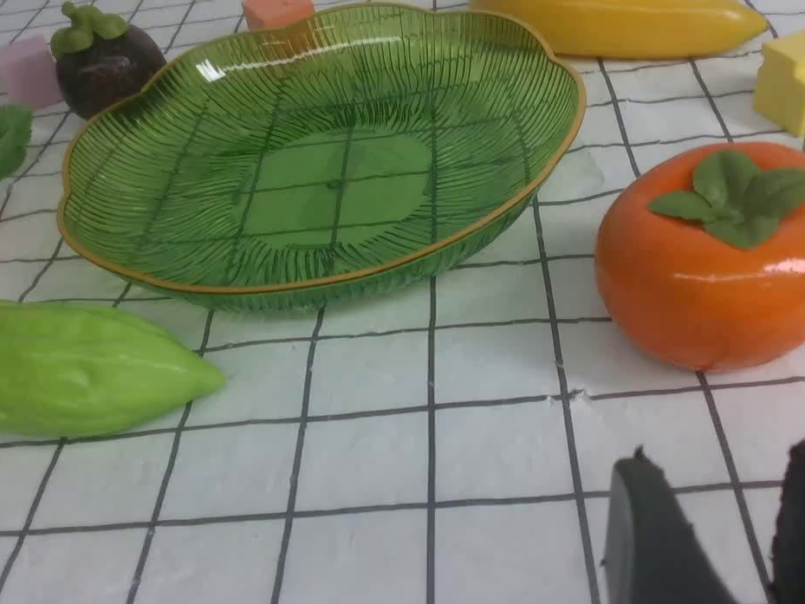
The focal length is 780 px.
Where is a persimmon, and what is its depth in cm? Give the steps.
Pixel: (725, 259)
Endpoints: (718, 144), (739, 368)
Size in pixels = √((739 - 718)² + (368 - 144)²) = 225 px
Actual size ≈ 7.4 cm
Depth = focal length · actual size / size in pixels = 780 · 7.4 / 225 = 25.7 cm
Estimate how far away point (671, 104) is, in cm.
40.4
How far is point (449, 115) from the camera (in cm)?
42.3
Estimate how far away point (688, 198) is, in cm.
25.2
